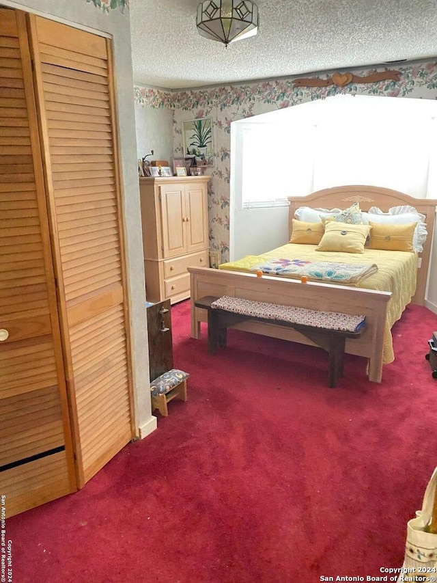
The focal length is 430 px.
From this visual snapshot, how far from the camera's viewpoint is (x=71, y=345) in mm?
1861

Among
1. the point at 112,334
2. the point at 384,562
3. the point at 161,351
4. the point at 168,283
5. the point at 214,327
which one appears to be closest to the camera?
the point at 384,562

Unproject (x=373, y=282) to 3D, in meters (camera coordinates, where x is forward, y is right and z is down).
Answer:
(3.21, 1.14, -0.07)

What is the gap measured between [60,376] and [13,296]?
40 centimetres

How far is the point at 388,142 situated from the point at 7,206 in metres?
4.37

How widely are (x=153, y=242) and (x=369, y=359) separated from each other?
7.68ft

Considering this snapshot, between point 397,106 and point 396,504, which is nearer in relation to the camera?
point 396,504

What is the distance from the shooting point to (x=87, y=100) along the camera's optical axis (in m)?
1.81

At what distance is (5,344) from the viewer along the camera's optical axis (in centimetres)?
168

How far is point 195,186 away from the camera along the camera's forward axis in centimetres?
473

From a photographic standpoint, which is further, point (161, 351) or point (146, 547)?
point (161, 351)

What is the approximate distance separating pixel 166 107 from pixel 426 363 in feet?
12.5

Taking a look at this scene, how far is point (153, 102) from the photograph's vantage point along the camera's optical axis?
4773 mm

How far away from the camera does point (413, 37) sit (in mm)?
2938

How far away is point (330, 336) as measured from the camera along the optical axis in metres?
2.86

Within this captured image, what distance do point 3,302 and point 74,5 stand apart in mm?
1188

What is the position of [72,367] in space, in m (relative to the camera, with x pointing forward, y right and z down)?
(1.86, -0.63, 0.32)

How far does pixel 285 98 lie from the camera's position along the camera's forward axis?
4.34 m

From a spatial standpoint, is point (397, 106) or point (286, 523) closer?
point (286, 523)

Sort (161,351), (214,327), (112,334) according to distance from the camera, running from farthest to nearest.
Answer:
1. (214,327)
2. (161,351)
3. (112,334)

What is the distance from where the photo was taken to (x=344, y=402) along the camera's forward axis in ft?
8.91

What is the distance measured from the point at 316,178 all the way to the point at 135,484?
4.34 m

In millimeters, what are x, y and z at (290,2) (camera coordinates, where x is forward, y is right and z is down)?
(2328, 386, -1547)
